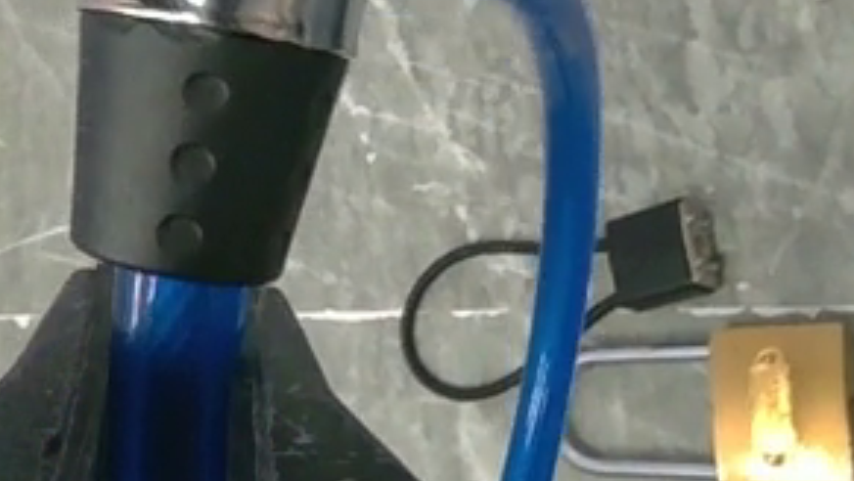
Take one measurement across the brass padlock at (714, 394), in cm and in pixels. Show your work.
Actual span ≈ 4.7 cm
Endpoints: (714, 335), (714, 479)
Span in pixels = 479 - 335 = 144 px
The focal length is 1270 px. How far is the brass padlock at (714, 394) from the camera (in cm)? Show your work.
Depth = focal length × actual span / span in pixels = 1270 × 4.7 / 144 = 41.5 cm
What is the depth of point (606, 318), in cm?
47.3
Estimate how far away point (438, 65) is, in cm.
54.7
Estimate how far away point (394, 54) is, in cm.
56.3
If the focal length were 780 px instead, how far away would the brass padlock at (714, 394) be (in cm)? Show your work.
Depth = focal length × actual span / span in pixels = 780 × 4.7 / 144 = 25.5 cm
